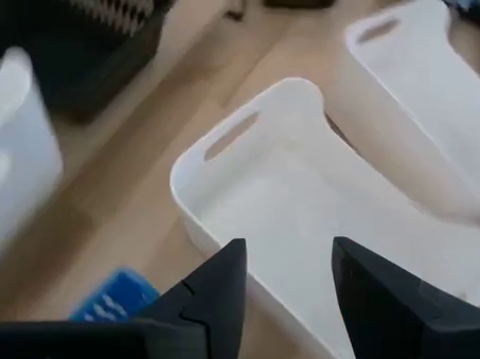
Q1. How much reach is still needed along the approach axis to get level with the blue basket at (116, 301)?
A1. 7.6 centimetres

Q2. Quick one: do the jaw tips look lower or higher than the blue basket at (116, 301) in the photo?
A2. higher

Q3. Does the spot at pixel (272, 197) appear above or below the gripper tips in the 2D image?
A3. above

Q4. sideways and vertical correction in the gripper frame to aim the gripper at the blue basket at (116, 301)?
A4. 9.7 centimetres to the left, then 7.7 centimetres down

